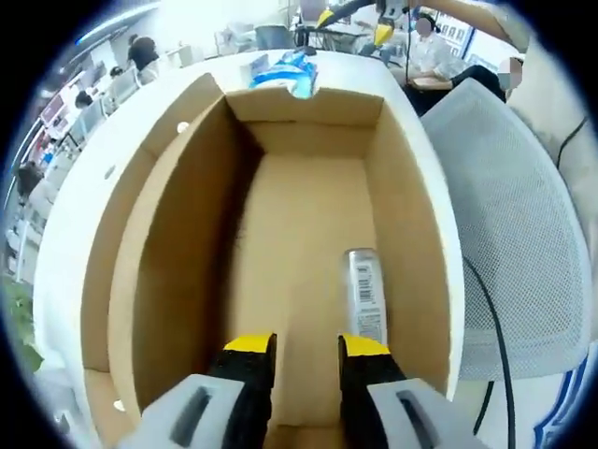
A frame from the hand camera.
How far is point (469, 171) from where the picture was taken?
Answer: 210 millimetres
So how far away from us is point (378, 175) in this picture?
Answer: 168 millimetres
Which sits in front relative to the camera, point (255, 187) or point (250, 354)?
Answer: point (250, 354)
Straight-line distance, point (250, 354) to point (268, 96)?
Answer: 195 millimetres
